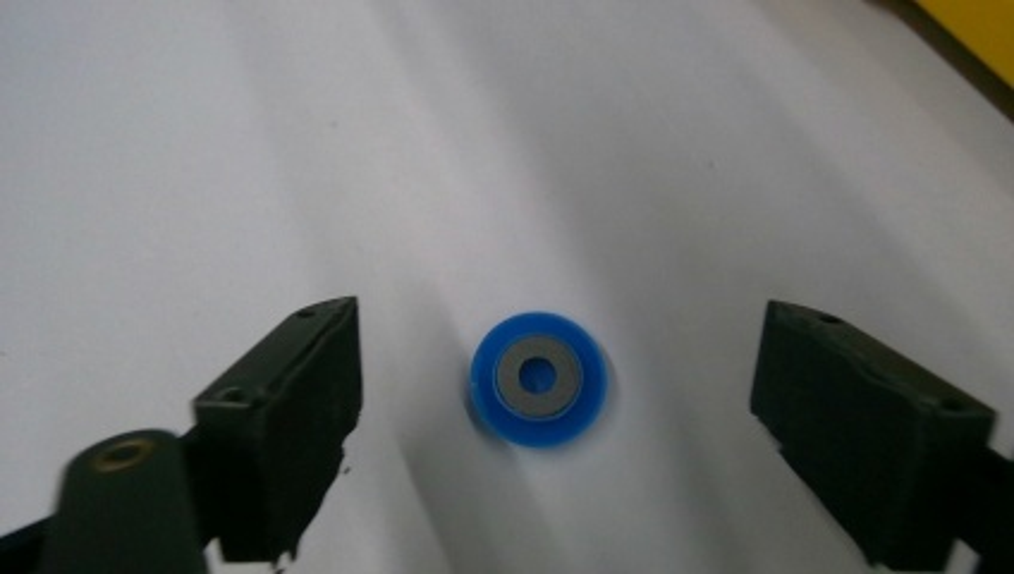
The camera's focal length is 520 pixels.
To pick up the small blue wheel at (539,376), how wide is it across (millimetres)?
Somewhere near 29 mm.
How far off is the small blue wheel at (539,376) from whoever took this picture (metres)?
Roughly 0.116 m from the viewpoint.
